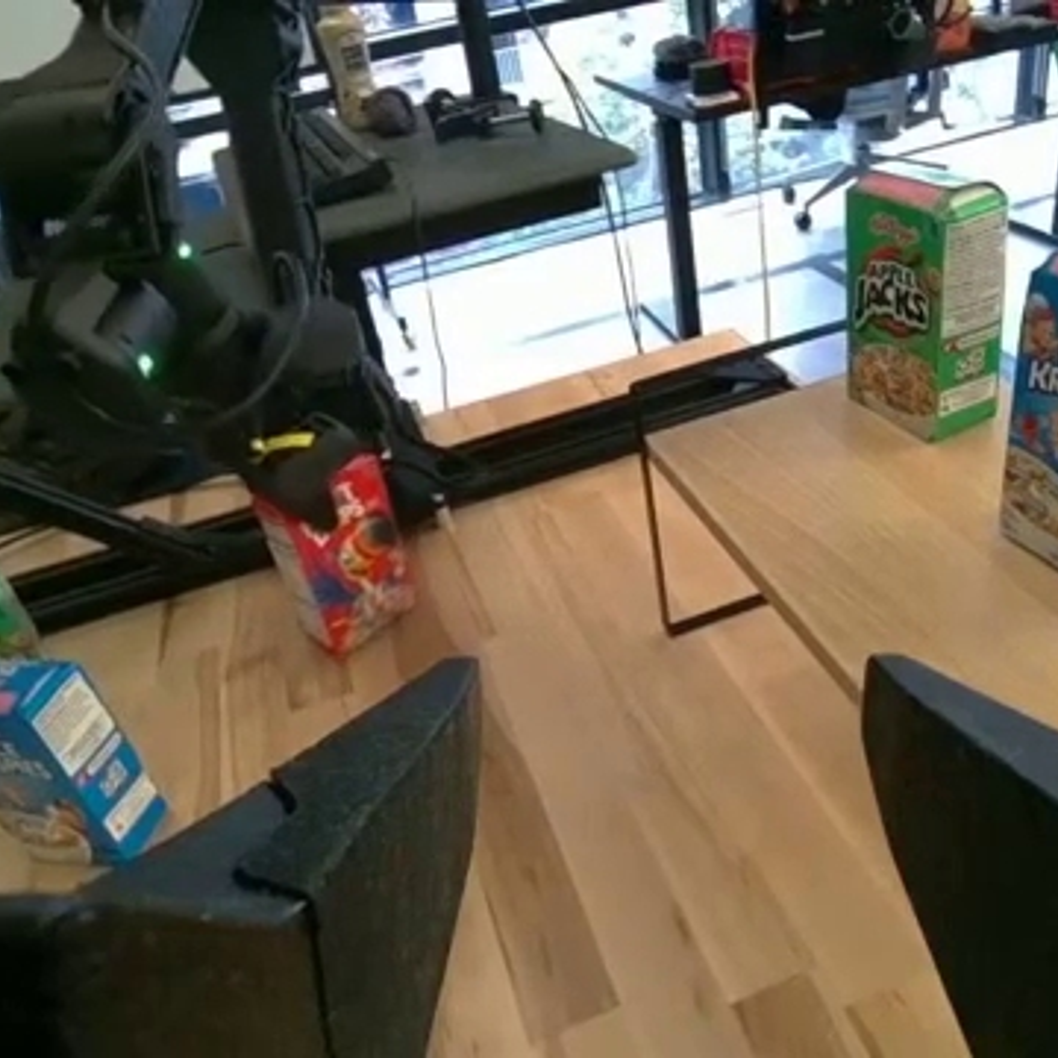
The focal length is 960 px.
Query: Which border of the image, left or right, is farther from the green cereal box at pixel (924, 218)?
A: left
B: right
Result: A
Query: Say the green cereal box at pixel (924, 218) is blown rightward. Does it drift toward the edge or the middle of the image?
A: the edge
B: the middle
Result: A
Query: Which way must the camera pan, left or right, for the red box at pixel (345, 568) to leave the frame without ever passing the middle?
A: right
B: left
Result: A
